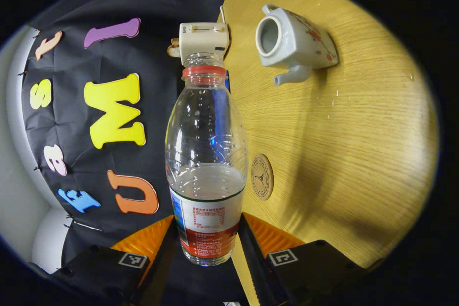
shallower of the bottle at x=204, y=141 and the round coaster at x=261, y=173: bottle
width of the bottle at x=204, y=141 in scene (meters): 0.056
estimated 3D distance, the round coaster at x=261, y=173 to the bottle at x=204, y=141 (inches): 9.2
